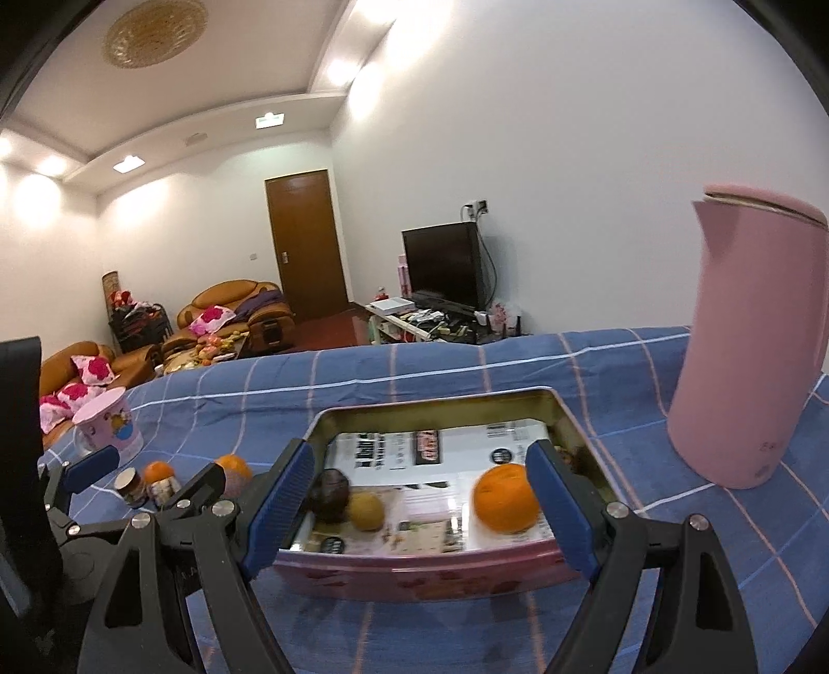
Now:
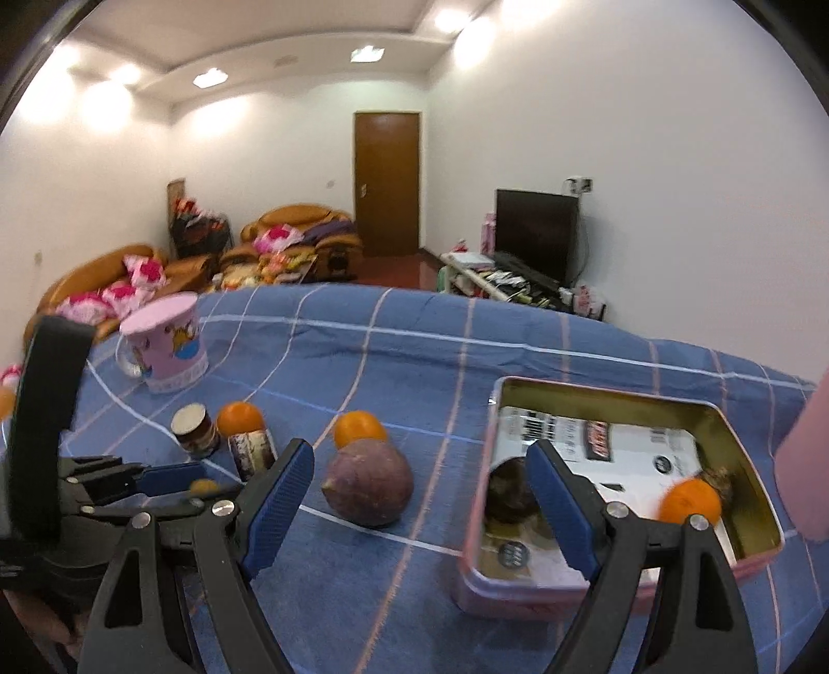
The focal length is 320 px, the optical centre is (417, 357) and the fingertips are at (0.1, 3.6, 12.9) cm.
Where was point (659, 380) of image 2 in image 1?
[490, 379]
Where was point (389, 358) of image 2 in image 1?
[261, 413]
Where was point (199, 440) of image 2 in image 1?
[133, 492]
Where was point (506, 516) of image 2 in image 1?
[330, 518]
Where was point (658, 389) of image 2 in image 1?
[490, 388]
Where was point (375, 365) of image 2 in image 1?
[252, 421]
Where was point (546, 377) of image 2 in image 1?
[375, 402]
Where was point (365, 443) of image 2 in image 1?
[230, 476]
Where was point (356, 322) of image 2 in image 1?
[236, 390]
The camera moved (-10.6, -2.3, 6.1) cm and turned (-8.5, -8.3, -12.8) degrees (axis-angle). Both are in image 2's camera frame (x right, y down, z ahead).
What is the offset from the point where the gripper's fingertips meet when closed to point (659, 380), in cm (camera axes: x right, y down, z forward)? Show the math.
Same point in image 1: (490, 379)
Lens distortion: too large to triangulate
Depth ≈ 22.3 cm
Right of the camera ≈ 21.5 cm
Down from the camera ≈ 2.1 cm
From the fingertips = (right, down, depth) - fingertips = (21.5, 2.1, 22.3) - (0.1, 3.6, 12.9) = (21.4, -1.5, 9.4) cm
Between the fingers? no
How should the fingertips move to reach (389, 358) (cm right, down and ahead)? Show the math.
Same point in image 1: (261, 413)
Lens distortion: too large to triangulate
Depth ≈ 28.7 cm
Right of the camera = (x - centre x) * depth / focal length = (389 - 417) * 28.7 / 320 = -2.5 cm
Down from the camera = (y - centre y) * depth / focal length = (358 - 357) * 28.7 / 320 = 0.1 cm
From the fingertips = (right, down, depth) - fingertips = (-2.5, 0.1, 28.7) - (0.1, 3.6, 12.9) = (-2.6, -3.5, 15.8) cm
Between the fingers? no
